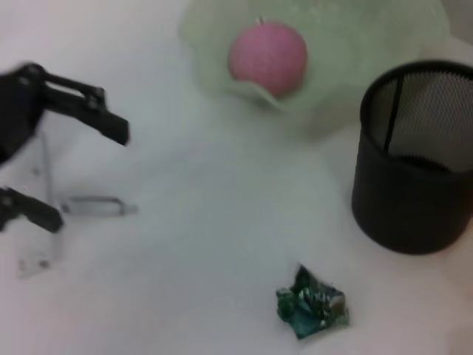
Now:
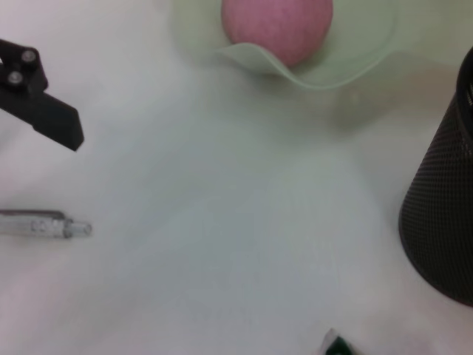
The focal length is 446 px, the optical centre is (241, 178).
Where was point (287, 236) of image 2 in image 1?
[273, 211]
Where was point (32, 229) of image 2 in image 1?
[96, 210]
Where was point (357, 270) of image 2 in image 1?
[320, 232]
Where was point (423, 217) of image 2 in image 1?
[357, 191]
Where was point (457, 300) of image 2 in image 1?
[386, 250]
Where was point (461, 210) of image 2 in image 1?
[371, 181]
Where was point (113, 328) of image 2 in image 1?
[154, 272]
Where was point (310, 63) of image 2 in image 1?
[291, 92]
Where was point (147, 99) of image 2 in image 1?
[174, 120]
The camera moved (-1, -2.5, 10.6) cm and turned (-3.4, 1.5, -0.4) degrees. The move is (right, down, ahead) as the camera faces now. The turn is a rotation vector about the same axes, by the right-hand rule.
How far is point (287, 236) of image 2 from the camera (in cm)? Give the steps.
Same point in image 1: (273, 211)
Lens distortion: small
With the camera's turn undone = (273, 211) rotated by (3.4, -1.5, 0.4) degrees = (261, 185)
Parallax in y = 185 - 236 = -51 px
Pixels from centre = 185 - 178 = 7 px
Depth = (focal length · move down - pixels from centre · move ahead) / parallax = (446 · (-2.5) - 7 · 10.6) / (-51) = (-1115 - 74.2) / (-51) = -1189.2 / (-51) = 23.3 cm
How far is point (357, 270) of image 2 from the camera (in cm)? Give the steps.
Same point in image 1: (320, 232)
Lens distortion: small
With the camera's turn undone = (320, 232) rotated by (3.4, -1.5, 0.4) degrees = (307, 206)
Parallax in y = 206 - 270 = -64 px
Pixels from centre = 206 - 178 = 28 px
Depth = (focal length · move down - pixels from centre · move ahead) / parallax = (446 · (-2.5) - 28 · 10.6) / (-64) = (-1115 - 296.8) / (-64) = -1411.8 / (-64) = 22.1 cm
